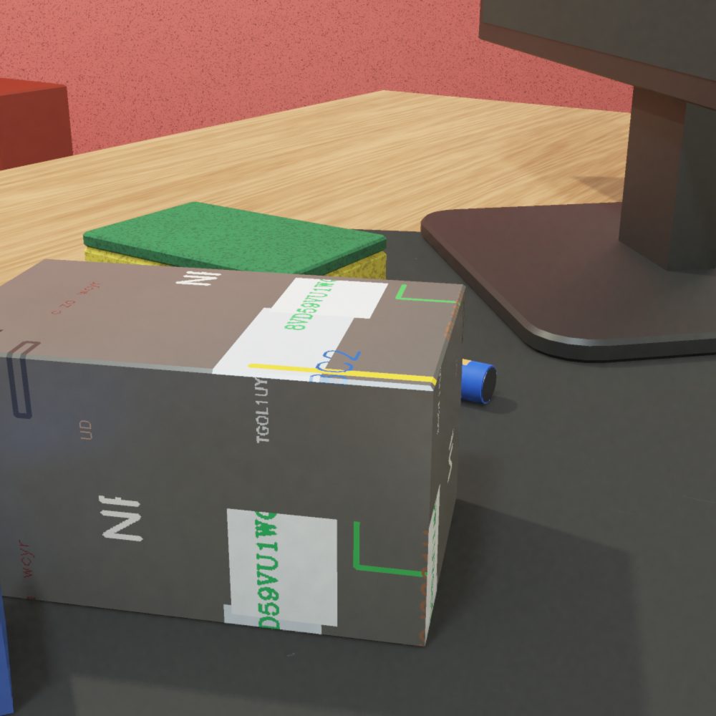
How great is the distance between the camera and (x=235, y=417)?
23.8 cm

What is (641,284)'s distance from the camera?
1.585ft

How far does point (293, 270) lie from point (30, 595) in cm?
17.4

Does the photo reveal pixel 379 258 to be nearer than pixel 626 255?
Yes

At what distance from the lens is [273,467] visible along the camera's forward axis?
0.792 feet

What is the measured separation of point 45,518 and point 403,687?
95 mm

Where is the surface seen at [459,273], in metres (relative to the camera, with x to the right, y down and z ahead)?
(0.050, -0.041, 0.523)

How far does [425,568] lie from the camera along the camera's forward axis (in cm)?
24.4

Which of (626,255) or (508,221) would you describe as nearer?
(626,255)

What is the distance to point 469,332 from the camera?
0.452m

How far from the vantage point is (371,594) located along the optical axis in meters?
0.249

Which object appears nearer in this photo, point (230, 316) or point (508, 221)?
point (230, 316)

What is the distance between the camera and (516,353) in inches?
16.94

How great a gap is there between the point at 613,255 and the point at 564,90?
107.01 inches

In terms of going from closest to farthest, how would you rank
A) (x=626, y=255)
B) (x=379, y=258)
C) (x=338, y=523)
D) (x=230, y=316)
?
1. (x=338, y=523)
2. (x=230, y=316)
3. (x=379, y=258)
4. (x=626, y=255)

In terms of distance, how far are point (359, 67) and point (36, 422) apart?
9.218ft

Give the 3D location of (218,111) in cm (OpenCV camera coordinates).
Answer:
(-37.8, -67.0, 289.0)

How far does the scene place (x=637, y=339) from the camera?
419 mm

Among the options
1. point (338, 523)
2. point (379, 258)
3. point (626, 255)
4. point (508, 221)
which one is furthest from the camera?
point (508, 221)

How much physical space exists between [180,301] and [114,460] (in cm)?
5.1

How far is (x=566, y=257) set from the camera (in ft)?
1.717

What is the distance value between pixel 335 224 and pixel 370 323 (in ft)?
1.211

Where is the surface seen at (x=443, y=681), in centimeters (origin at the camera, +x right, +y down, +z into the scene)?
(1.9, 7.3, 24.1)
